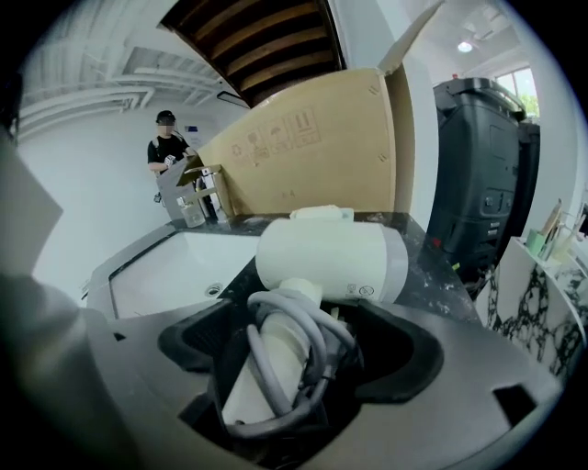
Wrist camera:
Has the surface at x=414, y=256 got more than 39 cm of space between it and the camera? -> No.
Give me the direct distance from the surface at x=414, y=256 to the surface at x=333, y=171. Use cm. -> 22.1 cm.
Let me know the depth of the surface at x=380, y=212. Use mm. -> 292 mm.
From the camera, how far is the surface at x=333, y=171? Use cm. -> 27.5 cm.
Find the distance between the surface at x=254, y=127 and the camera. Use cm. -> 26.2 cm.
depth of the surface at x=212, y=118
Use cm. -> 218.6 cm.
